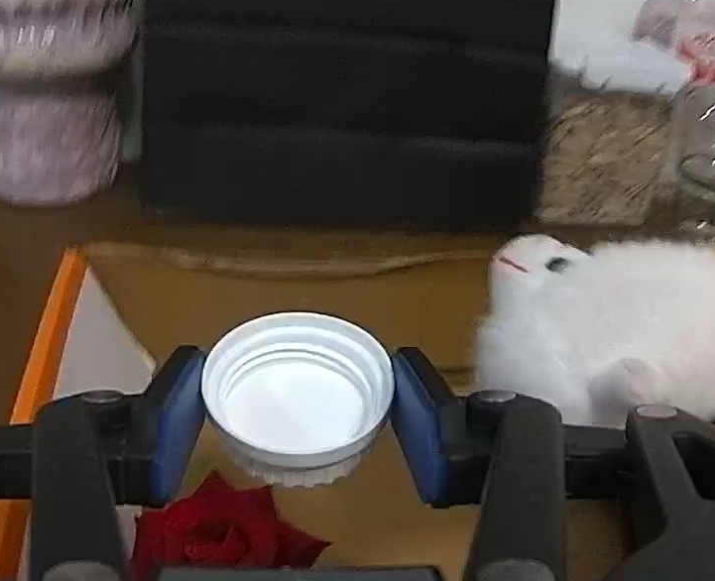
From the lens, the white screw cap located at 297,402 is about 5.5 inches away.
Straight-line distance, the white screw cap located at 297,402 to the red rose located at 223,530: 3.5 inches.
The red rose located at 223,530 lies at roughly 8.2 inches from the camera.
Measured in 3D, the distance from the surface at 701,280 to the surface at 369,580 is 5.0 inches.
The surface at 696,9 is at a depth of 19.6 inches.
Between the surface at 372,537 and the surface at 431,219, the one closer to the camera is the surface at 372,537.
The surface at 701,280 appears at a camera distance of 6.3 inches.
